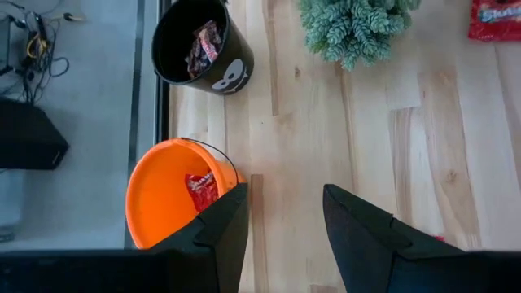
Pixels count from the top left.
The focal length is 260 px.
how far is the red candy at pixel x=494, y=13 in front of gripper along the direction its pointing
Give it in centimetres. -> 26.6 centimetres.
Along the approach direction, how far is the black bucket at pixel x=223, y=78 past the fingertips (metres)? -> 0.330 metres.
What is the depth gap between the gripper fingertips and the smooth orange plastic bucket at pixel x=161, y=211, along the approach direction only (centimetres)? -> 25.2 centimetres.
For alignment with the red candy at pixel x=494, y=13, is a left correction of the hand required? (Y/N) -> N.
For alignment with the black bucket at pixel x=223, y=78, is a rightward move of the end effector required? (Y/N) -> N.
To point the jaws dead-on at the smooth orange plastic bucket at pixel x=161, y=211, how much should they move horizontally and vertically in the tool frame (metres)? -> 0.167 metres left / 0.173 metres down.
